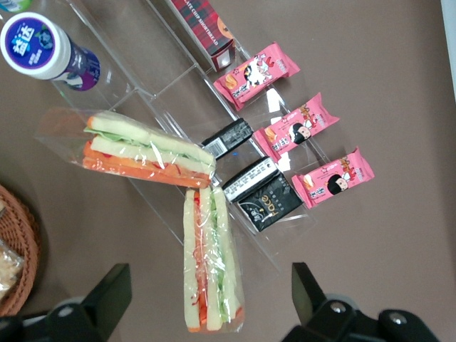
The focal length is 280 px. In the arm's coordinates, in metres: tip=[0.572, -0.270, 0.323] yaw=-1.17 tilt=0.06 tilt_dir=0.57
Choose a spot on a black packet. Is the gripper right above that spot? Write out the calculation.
Black packet: at (238, 132)
Where the gripper would land: (224, 211)
Offset right in the picture ≈ 0.017 m
Offset up in the picture ≈ 0.089 m
Picture right, in the arm's axes = (cos(yaw), sin(yaw)) = (cos(-1.17), sin(-1.17)) = (0.390, -0.921)
Picture up, in the arm's axes = (-sin(yaw), cos(yaw)) = (0.921, 0.390)
Move = offset right × picture right + offset up × picture up = 0.017 × (0.390, -0.921) + 0.089 × (0.921, 0.390) = (0.089, 0.019) m
Goal = tip + move = (0.572, -0.270) + (0.089, 0.019) = (0.661, -0.251) m
Length of the move = √(0.089² + 0.019²) = 0.091 m
Lined up (within 0.02 m)? 0.091 ≥ 0.02, so no
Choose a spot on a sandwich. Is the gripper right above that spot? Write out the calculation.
Sandwich: at (127, 149)
Where the gripper would land: (224, 211)
Offset right in the picture ≈ -0.085 m
Offset up in the picture ≈ 0.069 m
Picture right, in the arm's axes = (cos(yaw), sin(yaw)) = (cos(-1.17), sin(-1.17)) = (0.390, -0.921)
Picture up, in the arm's axes = (-sin(yaw), cos(yaw)) = (0.921, 0.390)
Move = offset right × picture right + offset up × picture up = -0.085 × (0.390, -0.921) + 0.069 × (0.921, 0.390) = (0.030, 0.105) m
Goal = tip + move = (0.572, -0.270) + (0.030, 0.105) = (0.602, -0.165) m
Length of the move = √(0.030² + 0.105²) = 0.109 m
Lined up (within 0.02 m)? 0.109 ≥ 0.02, so no
